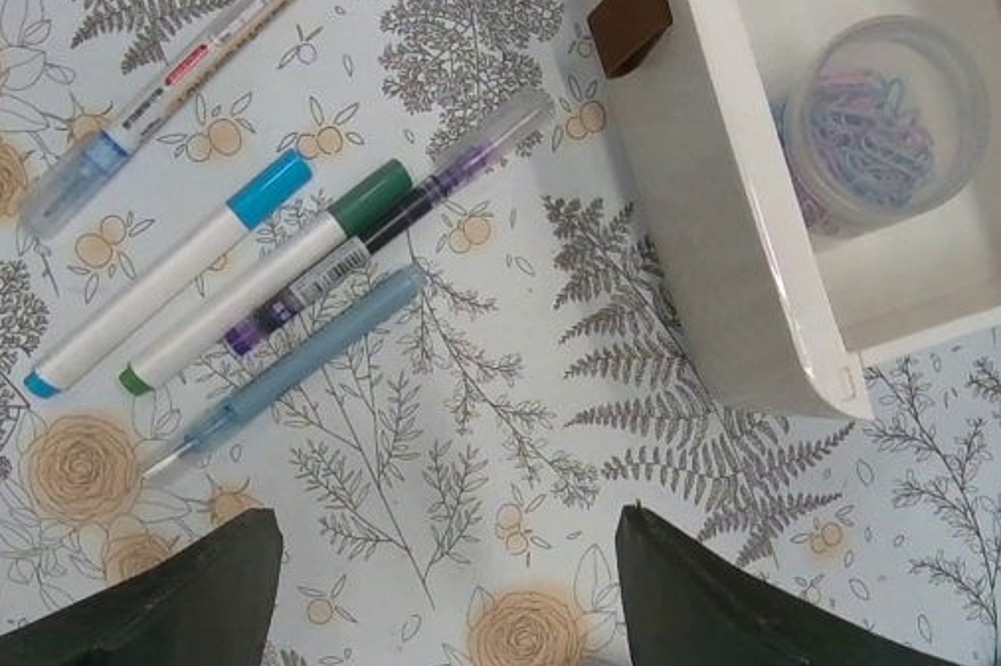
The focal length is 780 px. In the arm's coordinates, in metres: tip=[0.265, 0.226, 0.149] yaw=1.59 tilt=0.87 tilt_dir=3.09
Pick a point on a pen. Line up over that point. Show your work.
Pen: at (252, 204)
Spot straight below the gripper: (418, 477)
Error right in the picture ≈ -0.058 m
Error up in the picture ≈ 0.094 m
Picture right, in the arm's axes = (cos(yaw), sin(yaw)) = (cos(1.59), sin(1.59)) = (-0.019, 1.000)
Picture up, in the arm's axes = (-sin(yaw), cos(yaw)) = (-1.000, -0.019)
Move = error right × picture right + error up × picture up = -0.058 × (-0.019, 1.000) + 0.094 × (-1.000, -0.019) = (-0.093, -0.060) m
Goal = tip + move = (0.265, 0.226) + (-0.093, -0.060) = (0.172, 0.166) m
Distance to move = √((-0.093)² + (-0.060)²) = 0.111 m
Lined up already (within 0.02 m)? 0.111 ≥ 0.02, so no
